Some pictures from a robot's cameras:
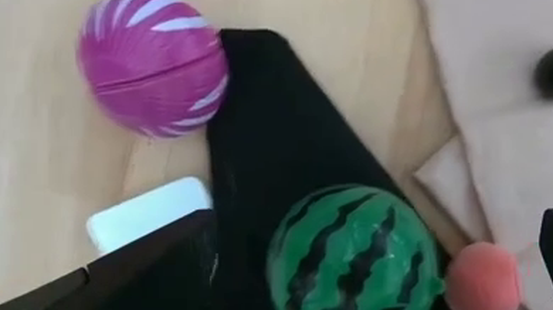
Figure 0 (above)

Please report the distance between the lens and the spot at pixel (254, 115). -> Estimated at 7.9 inches.
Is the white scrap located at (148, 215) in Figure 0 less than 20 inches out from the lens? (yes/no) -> yes
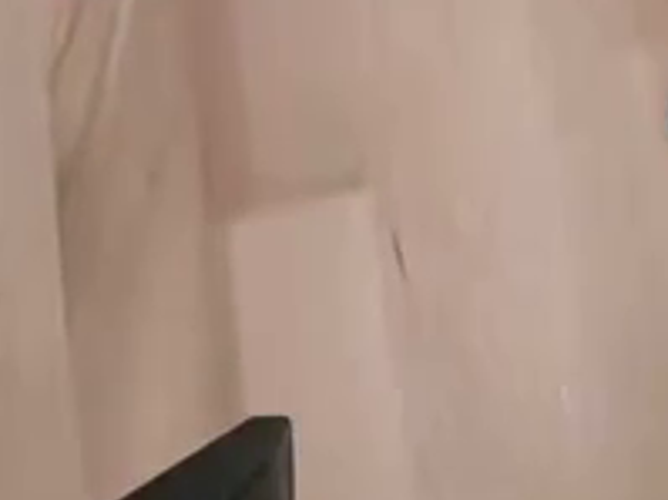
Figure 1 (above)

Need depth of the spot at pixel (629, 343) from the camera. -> I'd estimate 9.8 inches.
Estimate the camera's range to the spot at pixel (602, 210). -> Around 10.2 inches.
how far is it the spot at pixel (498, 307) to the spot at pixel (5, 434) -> Close to 5.7 inches.
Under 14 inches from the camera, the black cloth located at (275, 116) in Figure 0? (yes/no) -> yes
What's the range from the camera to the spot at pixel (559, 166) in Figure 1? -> Approximately 10.4 inches.
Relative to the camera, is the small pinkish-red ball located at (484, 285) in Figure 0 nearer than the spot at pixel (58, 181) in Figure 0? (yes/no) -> yes
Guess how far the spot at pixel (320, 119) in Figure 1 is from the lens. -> Roughly 11.5 inches.
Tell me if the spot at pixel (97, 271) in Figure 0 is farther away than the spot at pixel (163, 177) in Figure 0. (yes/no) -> no
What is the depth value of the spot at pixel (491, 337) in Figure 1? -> 10.4 inches or so.
